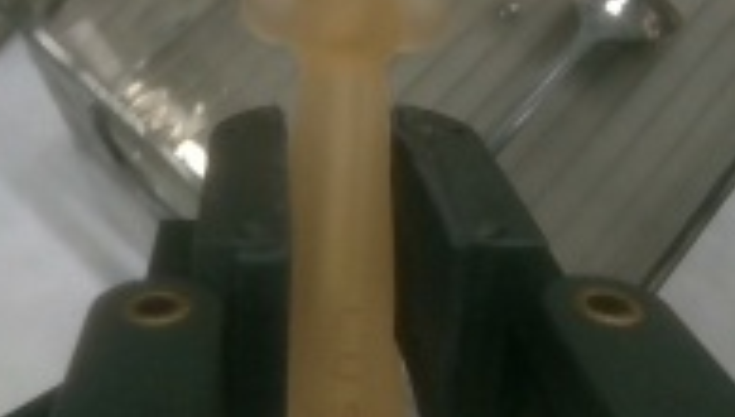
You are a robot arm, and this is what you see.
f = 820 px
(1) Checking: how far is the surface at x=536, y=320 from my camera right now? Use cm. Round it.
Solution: It's roughly 7cm from the lens.
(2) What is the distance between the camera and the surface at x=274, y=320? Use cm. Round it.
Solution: I'd say 7cm.
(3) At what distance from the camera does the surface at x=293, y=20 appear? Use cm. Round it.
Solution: 9cm, roughly.
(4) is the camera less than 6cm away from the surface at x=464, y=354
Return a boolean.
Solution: false
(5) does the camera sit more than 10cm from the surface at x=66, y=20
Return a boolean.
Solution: true
